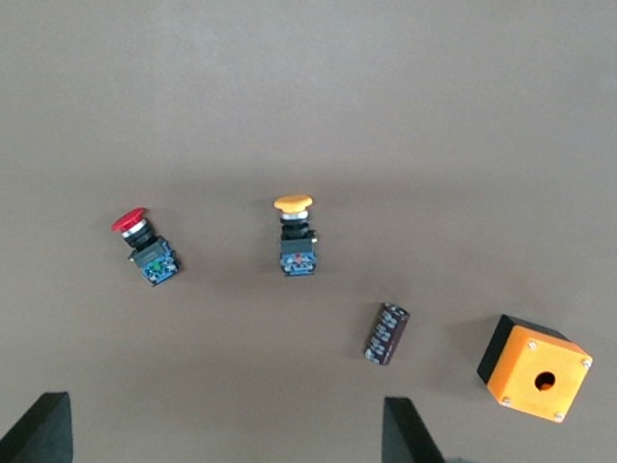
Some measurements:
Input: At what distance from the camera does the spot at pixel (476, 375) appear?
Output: 62.4cm
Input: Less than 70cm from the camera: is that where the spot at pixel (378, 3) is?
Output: yes
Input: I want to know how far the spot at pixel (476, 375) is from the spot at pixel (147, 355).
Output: 37.5cm
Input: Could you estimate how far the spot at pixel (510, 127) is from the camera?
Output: 55.7cm
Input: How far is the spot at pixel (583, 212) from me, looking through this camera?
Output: 58.3cm
